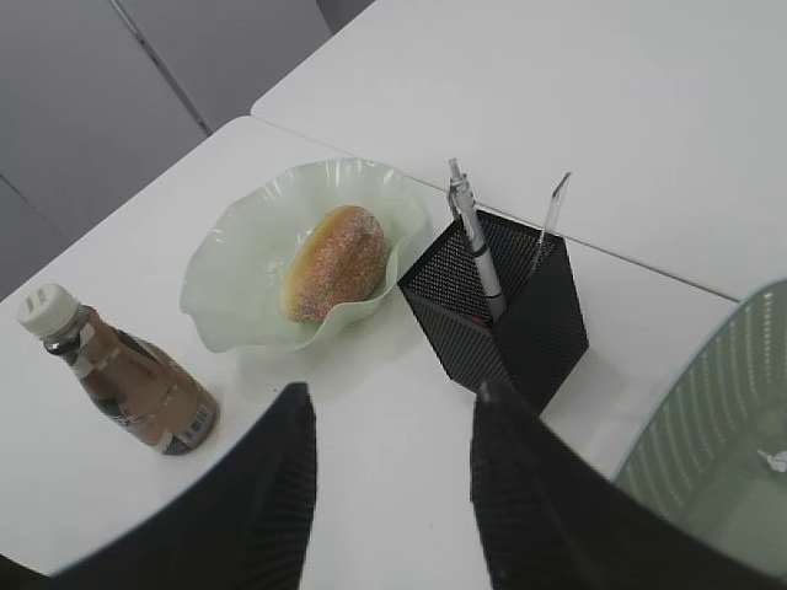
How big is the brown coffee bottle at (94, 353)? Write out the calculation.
Actual size ≈ 16.4 cm
Edge pixels: (23, 301), (205, 435)
Apparent size = √((205 - 23)² + (435 - 301)²) = 226 px
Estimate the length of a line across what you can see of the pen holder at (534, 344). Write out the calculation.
Actual size ≈ 12.5 cm
Edge pixels: (426, 250), (577, 359)
Apparent size = √((577 - 426)² + (359 - 250)²) = 186 px
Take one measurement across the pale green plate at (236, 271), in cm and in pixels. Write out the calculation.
Actual size ≈ 20.8 cm
Edge pixels: (195, 321), (412, 194)
Apparent size = √((412 - 195)² + (321 - 194)²) = 251 px
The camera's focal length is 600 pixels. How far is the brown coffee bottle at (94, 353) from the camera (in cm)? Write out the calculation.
Distance = focal length · actual size / apparent size = 600 · 16.4 / 226 = 43.5 cm
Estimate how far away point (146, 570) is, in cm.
6.2
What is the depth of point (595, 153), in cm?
53.1
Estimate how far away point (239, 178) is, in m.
0.726
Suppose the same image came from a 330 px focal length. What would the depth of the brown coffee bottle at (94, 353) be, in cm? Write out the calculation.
Distance = focal length · actual size / apparent size = 330 · 16.4 / 226 = 23.9 cm
